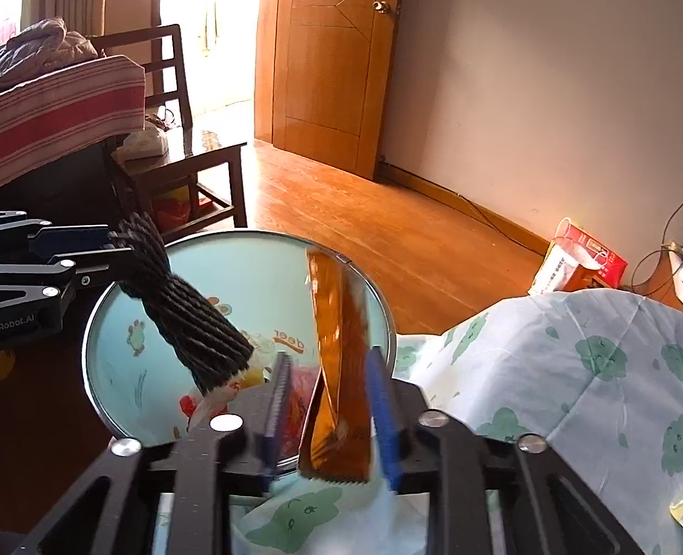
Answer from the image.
Query: Which of the spot at pixel <293, 272> and the spot at pixel <413, 467> is at the front, depth-wise?
Result: The spot at pixel <413, 467>.
Query: What's the depth to the spot at pixel <525, 278> in mm?
Result: ~1322 millimeters.
Query: Quick one: depth of the spot at pixel <77, 218> in mm?
Result: ~646 millimeters.
Query: depth from camera for the spot at pixel <394, 292>
In mm, please.
Result: ~1184 millimeters.
Query: From this vantage point, how far off is the spot at pixel <480, 65> in mm?
Result: ~1236 millimeters.
Query: What distance separates the spot at pixel <595, 203> from the camera in mm?
Result: ~1198 millimeters.
Query: Give me the direct distance from the spot at pixel <413, 467> to the spot at pixel <394, 292>. In mm, please.
Result: ~1130 millimeters.
